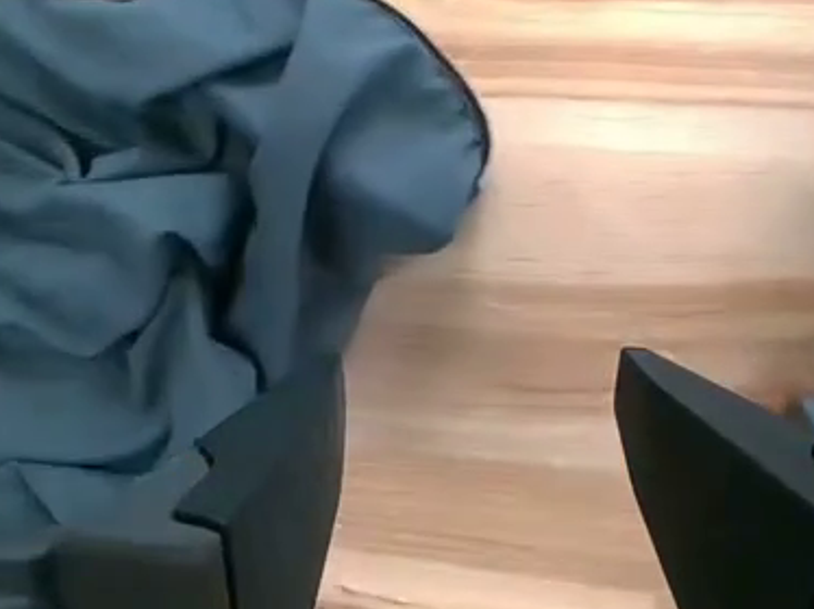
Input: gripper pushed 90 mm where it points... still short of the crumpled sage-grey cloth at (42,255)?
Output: no
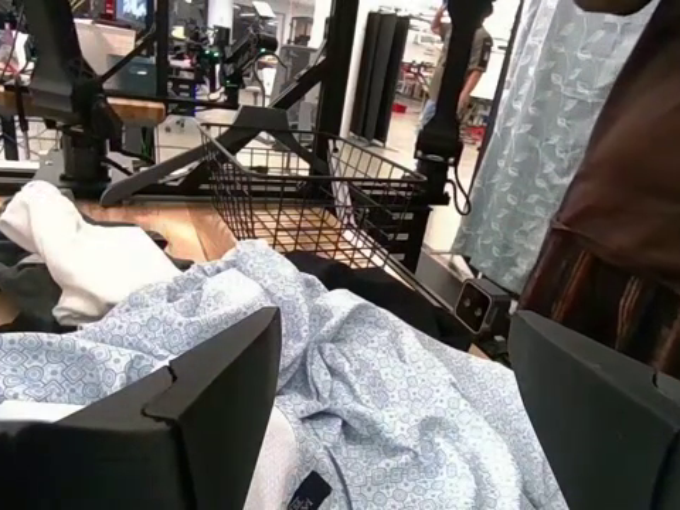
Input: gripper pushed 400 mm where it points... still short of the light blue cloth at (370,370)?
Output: no
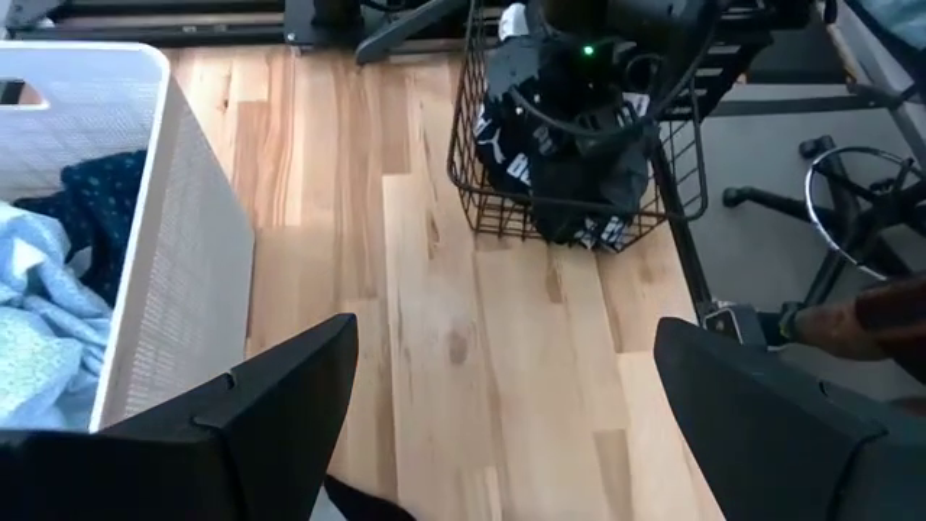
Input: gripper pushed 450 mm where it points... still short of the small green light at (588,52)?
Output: no
